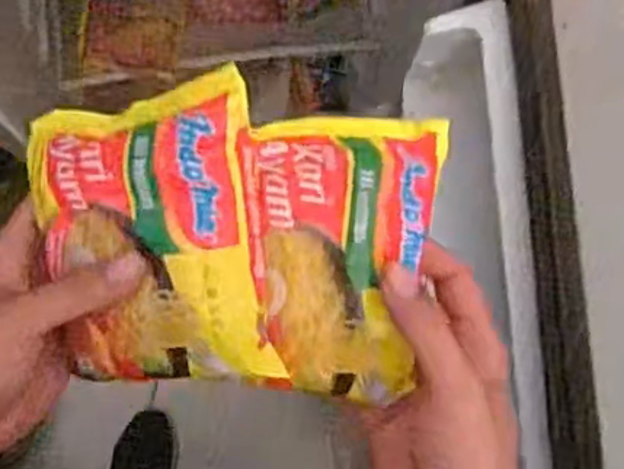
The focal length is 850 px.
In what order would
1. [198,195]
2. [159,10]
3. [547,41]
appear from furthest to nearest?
1. [159,10]
2. [547,41]
3. [198,195]

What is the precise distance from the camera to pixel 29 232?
1.294 ft

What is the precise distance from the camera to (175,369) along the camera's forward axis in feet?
1.250

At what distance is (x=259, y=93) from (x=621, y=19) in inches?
21.82

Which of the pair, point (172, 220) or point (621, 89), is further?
point (621, 89)

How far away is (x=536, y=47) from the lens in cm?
54.5

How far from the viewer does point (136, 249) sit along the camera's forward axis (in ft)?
1.206

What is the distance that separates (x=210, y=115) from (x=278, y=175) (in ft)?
0.163

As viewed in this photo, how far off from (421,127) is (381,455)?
0.514 ft

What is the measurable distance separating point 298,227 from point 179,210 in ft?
0.187

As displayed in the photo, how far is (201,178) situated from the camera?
361mm

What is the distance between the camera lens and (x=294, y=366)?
402 millimetres

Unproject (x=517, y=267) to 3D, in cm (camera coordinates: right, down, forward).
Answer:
(13.2, 2.1, 56.5)

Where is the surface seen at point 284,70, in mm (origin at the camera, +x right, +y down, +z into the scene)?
(-47, -273, 1422)

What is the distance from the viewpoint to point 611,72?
1.184 meters

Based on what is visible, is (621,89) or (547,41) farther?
(621,89)

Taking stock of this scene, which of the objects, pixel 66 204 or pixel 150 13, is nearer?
pixel 66 204

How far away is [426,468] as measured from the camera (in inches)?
15.08

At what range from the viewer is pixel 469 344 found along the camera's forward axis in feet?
1.344

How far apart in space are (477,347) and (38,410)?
0.215m

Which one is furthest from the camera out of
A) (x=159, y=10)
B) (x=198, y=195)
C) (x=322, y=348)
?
(x=159, y=10)

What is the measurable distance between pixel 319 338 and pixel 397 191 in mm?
77

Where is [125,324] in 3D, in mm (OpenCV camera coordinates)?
(-85, 41, 379)
